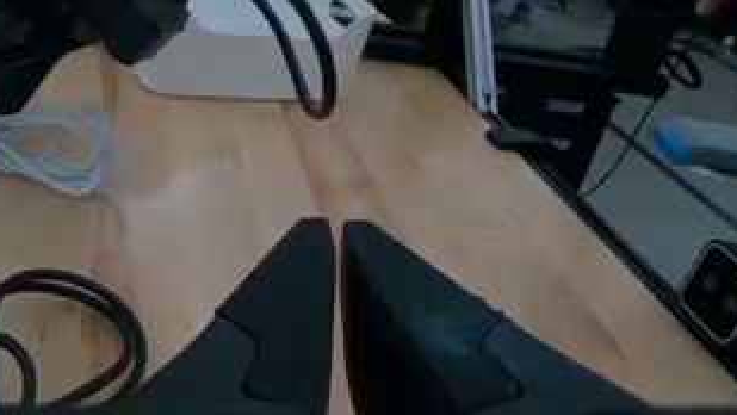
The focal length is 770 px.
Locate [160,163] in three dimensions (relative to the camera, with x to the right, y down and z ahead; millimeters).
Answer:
(-135, -28, 488)

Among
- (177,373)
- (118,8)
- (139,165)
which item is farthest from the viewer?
(139,165)

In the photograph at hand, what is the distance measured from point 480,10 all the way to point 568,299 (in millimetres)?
377

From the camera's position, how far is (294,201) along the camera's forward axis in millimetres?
488

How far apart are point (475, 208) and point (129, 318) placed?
0.900 ft

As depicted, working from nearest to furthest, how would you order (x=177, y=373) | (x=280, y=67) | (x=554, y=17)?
(x=177, y=373)
(x=280, y=67)
(x=554, y=17)

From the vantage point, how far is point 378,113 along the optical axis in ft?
2.159

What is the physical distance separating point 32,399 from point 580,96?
70.3 cm

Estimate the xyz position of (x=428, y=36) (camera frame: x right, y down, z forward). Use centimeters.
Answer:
(6.0, -17.8, 80.2)

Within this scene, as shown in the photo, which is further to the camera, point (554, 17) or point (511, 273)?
point (554, 17)

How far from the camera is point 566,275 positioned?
49.3cm

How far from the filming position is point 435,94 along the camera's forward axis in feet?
2.418

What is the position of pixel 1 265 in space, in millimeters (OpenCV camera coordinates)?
(-178, 29, 360)

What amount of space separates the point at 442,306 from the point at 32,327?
11.71 inches

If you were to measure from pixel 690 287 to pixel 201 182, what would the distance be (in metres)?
0.292

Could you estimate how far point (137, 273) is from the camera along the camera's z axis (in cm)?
38.3

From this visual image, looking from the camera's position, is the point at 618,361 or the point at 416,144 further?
the point at 416,144

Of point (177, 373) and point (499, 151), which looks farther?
point (499, 151)

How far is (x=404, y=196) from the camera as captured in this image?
1.746 ft

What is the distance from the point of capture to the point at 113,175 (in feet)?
1.513

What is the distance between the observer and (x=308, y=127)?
0.597 meters

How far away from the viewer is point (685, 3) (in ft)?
2.745
